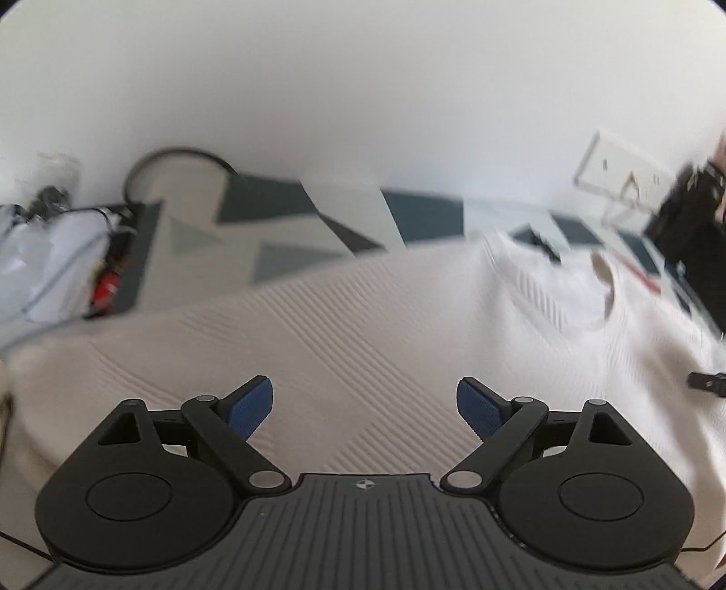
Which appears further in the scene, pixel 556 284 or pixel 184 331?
pixel 556 284

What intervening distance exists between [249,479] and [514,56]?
415 millimetres

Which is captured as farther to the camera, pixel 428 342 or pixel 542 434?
pixel 428 342

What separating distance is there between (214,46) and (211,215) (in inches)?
6.87

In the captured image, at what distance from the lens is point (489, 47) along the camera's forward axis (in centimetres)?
26.7

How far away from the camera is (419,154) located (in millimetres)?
370

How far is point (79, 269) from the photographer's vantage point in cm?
27.5

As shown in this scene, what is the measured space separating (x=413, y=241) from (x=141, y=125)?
1.046ft

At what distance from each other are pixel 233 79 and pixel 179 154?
104mm

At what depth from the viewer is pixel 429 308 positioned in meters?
0.285

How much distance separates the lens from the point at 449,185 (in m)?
0.409

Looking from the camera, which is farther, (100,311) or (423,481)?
(100,311)

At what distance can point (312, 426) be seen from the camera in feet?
0.692

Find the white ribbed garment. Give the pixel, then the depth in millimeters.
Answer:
(354, 327), 261 millimeters

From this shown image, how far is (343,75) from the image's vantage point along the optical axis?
0.908ft

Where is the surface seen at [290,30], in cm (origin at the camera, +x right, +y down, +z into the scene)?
(-6.8, -24.4, 22.9)

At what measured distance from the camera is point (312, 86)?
0.278 metres

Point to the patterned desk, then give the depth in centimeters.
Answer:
[291, 213], 33.9 centimeters

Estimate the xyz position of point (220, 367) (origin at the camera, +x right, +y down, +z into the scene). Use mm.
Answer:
(-104, 48, 228)
